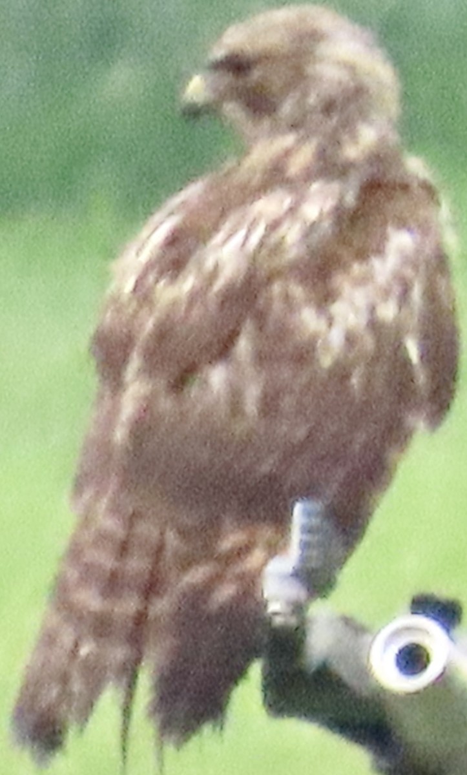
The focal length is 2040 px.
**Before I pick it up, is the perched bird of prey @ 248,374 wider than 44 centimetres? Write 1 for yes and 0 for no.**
0

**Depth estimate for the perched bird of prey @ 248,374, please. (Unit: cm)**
~116.0 centimetres

